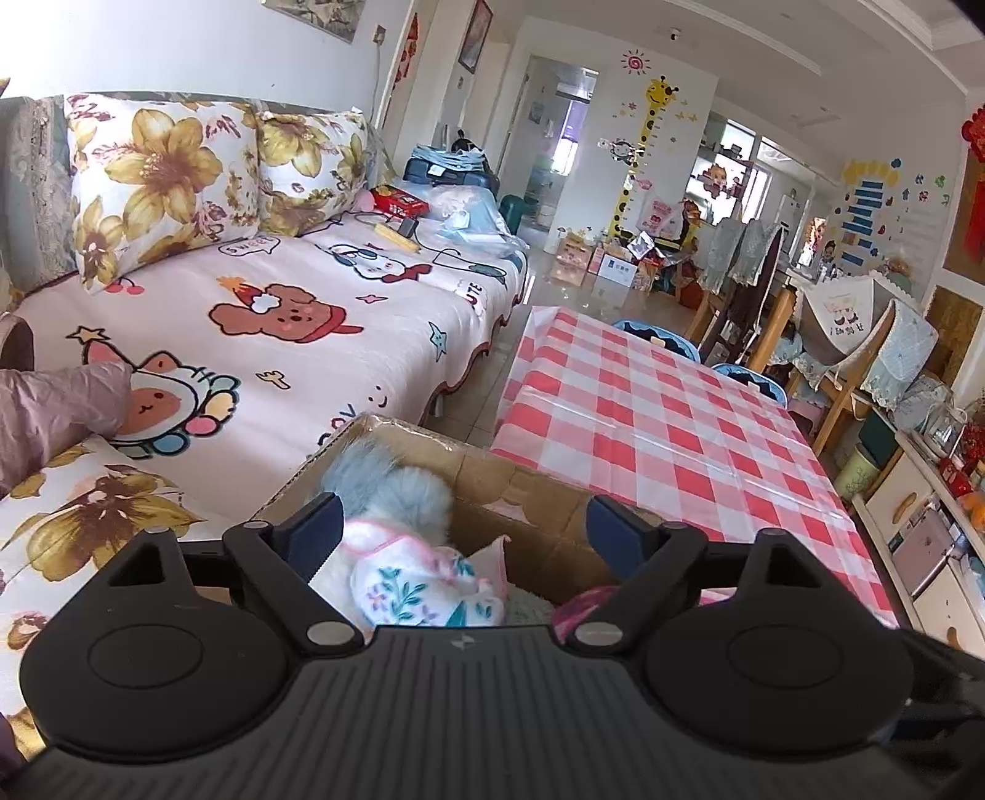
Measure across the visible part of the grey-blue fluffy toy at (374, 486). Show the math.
Actual size ~ 7.4 cm
Opposite edges: (333, 462), (448, 532)
Size in the image = sqrt((448 - 333)**2 + (532 - 462)**2) = 135 px
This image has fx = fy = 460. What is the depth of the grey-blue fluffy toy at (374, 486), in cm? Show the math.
Depth = focal length * actual size / size in the image = 460 * 7.4 / 135 = 25.2 cm
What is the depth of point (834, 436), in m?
1.80
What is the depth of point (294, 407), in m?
0.55
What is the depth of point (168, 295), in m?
0.66
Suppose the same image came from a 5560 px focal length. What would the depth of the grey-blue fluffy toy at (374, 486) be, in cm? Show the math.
Depth = focal length * actual size / size in the image = 5560 * 7.4 / 135 = 304.8 cm
